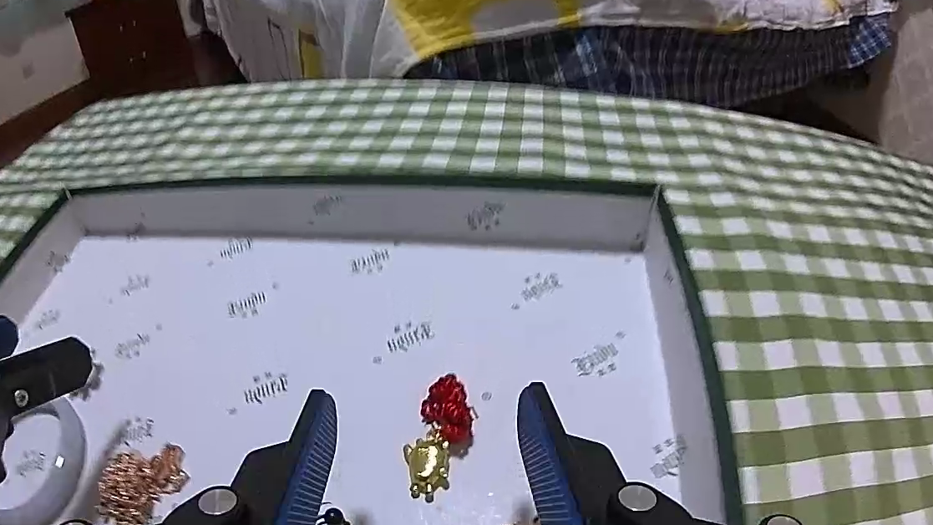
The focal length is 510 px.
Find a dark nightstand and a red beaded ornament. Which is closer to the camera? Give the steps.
Dark nightstand: pixel (130, 33), depth ≈ 164.4 cm
Red beaded ornament: pixel (446, 410), depth ≈ 16.2 cm
Compare the depths: 16.2 < 164.4
Closer to the camera: red beaded ornament
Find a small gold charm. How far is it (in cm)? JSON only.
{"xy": [428, 456], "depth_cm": 15.9}
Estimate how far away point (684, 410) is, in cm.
15.4
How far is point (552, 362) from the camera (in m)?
0.186
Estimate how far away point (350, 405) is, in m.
0.180
